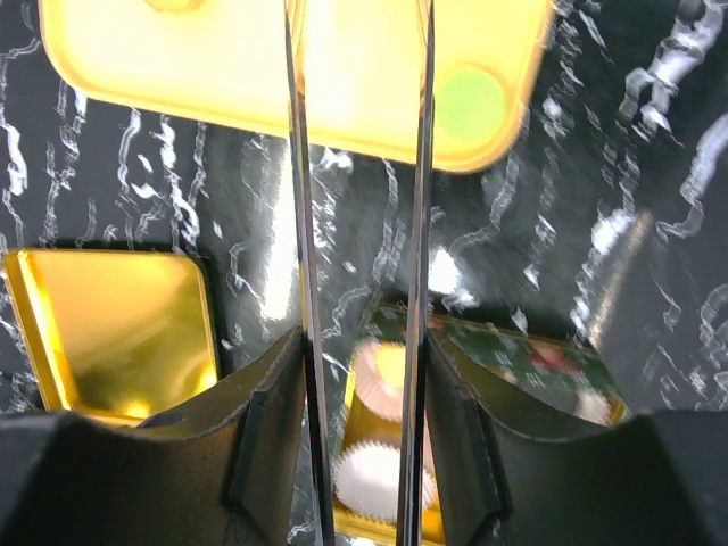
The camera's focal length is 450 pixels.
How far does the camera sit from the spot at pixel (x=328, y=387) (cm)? 35.5 centimeters.
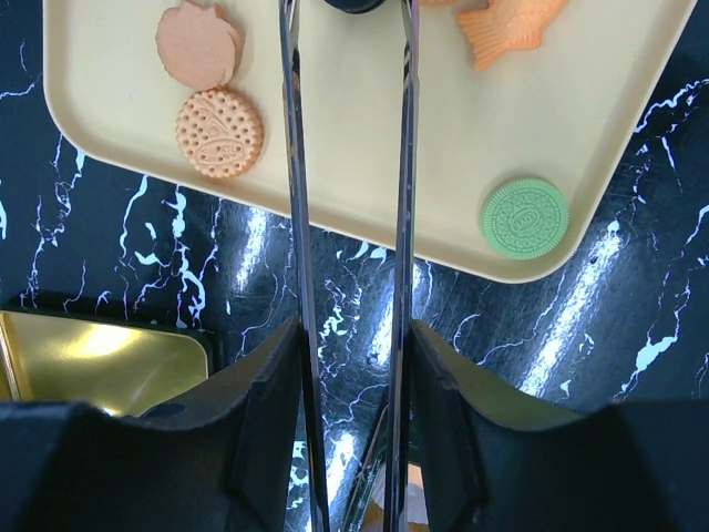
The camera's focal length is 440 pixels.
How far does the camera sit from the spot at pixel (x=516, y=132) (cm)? 22.4 centimeters.
